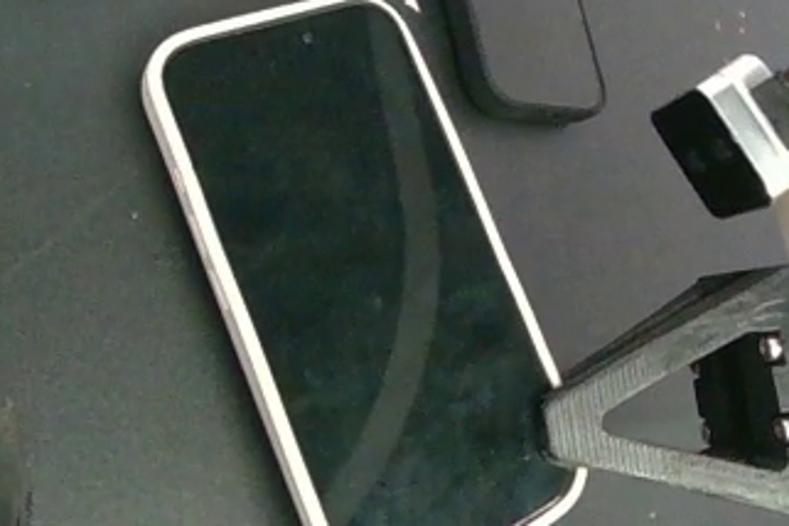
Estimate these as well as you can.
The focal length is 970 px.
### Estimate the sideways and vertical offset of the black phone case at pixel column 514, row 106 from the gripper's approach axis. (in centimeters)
right: 1.6 and down: 7.2

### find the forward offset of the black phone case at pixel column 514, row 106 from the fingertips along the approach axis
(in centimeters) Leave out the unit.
23.9

